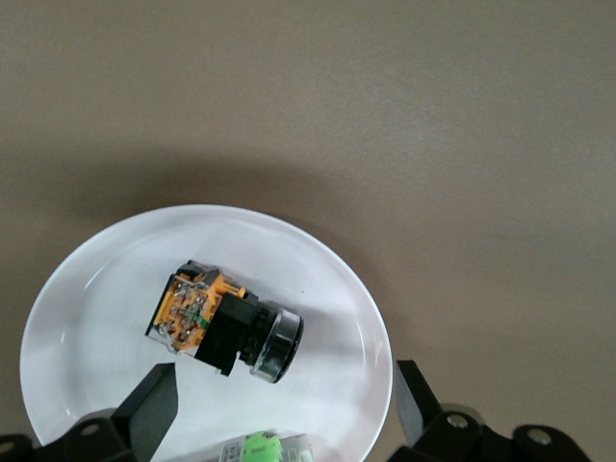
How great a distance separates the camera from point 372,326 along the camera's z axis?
0.19m

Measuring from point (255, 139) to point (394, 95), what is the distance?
0.233ft

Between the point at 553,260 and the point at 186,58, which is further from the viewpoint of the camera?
the point at 553,260

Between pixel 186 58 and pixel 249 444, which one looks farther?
pixel 249 444

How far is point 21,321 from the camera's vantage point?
195 mm

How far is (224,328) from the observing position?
0.17 meters

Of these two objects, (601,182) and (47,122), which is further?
(601,182)

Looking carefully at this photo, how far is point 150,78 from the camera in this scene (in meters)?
0.17

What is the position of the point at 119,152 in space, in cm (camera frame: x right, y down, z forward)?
(-9.2, -3.9, 18.0)

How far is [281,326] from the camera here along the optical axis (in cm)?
17.3

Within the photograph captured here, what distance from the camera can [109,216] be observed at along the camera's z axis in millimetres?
186

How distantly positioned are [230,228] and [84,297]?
8.4cm

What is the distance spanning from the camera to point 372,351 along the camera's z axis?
201mm

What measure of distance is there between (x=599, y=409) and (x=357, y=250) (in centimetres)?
18.2

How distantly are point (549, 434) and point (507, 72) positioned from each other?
0.530 feet

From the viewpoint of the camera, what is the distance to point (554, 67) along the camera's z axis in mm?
183

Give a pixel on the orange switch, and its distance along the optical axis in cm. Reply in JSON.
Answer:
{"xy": [222, 322], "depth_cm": 16.8}

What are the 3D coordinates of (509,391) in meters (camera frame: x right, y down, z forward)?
(0.118, 0.094, 0.218)
